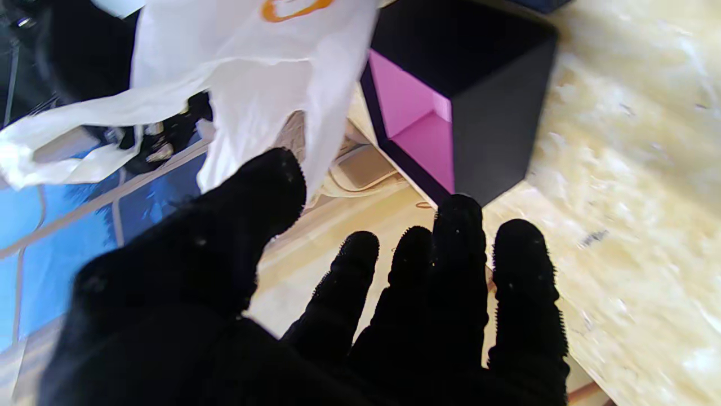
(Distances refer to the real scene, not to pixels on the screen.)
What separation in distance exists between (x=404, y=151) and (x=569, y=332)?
28.9cm

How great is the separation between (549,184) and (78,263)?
31.60 inches

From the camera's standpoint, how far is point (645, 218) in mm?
185

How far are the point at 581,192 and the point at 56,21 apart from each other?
15.24 inches

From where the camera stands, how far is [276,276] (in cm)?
51.4

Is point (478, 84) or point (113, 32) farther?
point (113, 32)

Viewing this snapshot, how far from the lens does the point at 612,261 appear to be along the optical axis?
231mm

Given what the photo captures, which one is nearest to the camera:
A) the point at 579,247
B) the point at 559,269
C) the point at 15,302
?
the point at 579,247

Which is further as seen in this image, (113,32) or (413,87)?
(413,87)

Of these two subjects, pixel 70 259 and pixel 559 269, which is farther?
pixel 70 259

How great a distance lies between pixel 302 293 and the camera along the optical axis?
496 millimetres

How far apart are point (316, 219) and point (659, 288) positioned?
0.46 meters

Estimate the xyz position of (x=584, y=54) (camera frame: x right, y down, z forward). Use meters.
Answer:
(0.121, -0.082, 0.162)

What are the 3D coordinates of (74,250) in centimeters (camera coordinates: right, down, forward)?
(-58.3, 8.6, 62.4)

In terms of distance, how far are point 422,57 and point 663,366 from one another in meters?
0.31

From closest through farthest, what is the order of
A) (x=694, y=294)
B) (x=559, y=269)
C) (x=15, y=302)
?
(x=694, y=294) → (x=559, y=269) → (x=15, y=302)

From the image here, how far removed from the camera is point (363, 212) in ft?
1.91

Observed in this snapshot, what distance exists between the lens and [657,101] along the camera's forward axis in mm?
144

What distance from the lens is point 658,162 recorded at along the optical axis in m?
0.16

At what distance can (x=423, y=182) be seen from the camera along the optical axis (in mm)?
287

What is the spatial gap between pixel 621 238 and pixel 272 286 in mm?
450

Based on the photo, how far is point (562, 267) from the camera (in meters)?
0.29

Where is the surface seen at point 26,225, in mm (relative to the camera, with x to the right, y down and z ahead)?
(-783, 41, 714)
